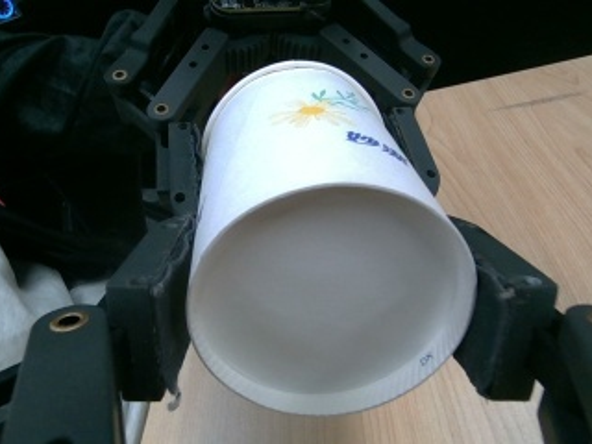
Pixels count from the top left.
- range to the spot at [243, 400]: 24.8 centimeters
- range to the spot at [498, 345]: 7.4 centimeters
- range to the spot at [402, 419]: 22.2 centimeters
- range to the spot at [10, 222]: 29.0 centimeters
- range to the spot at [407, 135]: 15.2 centimeters
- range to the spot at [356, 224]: 7.2 centimeters
